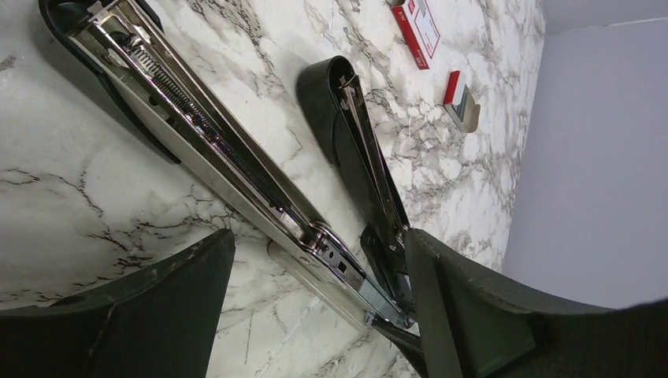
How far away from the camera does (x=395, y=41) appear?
0.267 m

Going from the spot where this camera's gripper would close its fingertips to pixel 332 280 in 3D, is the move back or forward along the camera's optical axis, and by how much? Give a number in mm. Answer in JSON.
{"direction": "forward", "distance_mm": 60}

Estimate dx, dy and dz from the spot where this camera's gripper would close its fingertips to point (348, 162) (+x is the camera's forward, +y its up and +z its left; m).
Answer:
(0.066, 0.038, -0.014)

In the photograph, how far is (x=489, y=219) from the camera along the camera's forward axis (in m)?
0.593

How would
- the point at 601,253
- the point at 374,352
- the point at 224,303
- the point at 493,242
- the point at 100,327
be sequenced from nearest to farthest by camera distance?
the point at 100,327 < the point at 224,303 < the point at 374,352 < the point at 493,242 < the point at 601,253

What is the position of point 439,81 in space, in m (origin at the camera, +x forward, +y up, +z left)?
(0.342, 0.112, -0.102)

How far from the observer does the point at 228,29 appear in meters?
0.153

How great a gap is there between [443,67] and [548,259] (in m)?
0.594

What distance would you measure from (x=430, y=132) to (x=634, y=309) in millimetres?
316

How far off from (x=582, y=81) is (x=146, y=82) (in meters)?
0.906

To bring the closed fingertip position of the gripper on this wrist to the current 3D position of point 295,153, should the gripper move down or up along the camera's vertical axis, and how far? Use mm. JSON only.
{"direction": "up", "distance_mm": 42}

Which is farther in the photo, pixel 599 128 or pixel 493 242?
pixel 599 128

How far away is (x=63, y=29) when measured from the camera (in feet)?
0.322

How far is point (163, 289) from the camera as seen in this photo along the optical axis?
0.280ft

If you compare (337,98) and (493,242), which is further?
(493,242)

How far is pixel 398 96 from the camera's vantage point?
0.281m

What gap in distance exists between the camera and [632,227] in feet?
2.178

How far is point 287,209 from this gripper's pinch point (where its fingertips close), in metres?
0.027

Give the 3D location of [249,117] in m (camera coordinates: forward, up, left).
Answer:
(0.169, 0.037, 0.044)

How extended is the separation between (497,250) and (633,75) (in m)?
0.464

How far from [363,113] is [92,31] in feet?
0.422

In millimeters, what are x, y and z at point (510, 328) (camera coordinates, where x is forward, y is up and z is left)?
(64, -26, -33)

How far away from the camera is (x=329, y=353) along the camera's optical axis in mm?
256

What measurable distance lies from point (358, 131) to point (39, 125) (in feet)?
0.458

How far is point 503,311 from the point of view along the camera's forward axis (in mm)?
66

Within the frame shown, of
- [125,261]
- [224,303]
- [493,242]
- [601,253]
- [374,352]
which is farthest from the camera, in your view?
[601,253]

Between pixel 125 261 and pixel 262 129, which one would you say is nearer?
pixel 125 261
